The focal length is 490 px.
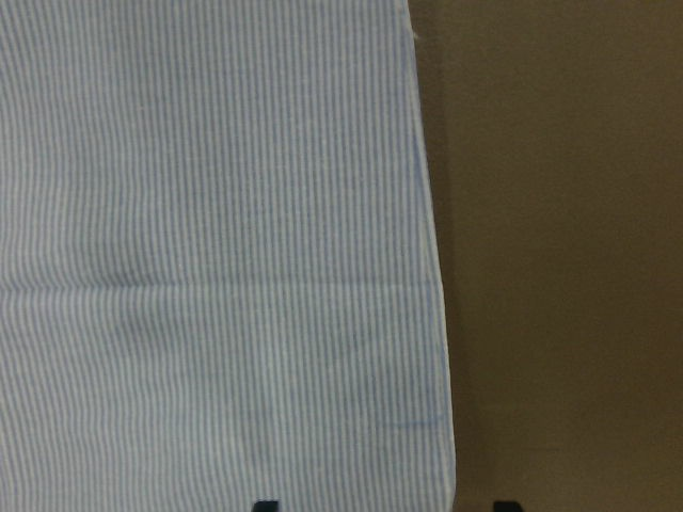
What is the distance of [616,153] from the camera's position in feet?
0.521

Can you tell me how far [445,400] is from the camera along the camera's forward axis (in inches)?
6.50

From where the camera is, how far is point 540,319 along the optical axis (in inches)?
6.47

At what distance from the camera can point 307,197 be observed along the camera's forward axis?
6.49 inches

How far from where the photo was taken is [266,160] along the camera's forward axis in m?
0.165

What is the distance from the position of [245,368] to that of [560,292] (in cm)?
10.9

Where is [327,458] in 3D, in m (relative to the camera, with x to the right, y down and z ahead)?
(-0.005, 0.070, 0.170)

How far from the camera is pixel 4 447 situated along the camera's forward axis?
17.6 cm

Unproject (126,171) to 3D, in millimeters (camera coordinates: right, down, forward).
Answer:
(-74, -29, 169)

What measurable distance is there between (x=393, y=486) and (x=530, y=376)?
6.0cm

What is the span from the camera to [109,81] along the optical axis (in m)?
0.166

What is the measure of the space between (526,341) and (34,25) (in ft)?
0.643

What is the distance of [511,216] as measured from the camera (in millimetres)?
162

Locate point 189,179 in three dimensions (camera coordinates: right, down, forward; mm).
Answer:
(-52, -25, 167)

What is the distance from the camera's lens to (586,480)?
0.547ft

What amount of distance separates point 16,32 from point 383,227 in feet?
0.455

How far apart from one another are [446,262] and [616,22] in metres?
0.093

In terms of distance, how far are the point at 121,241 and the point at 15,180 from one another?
43 mm
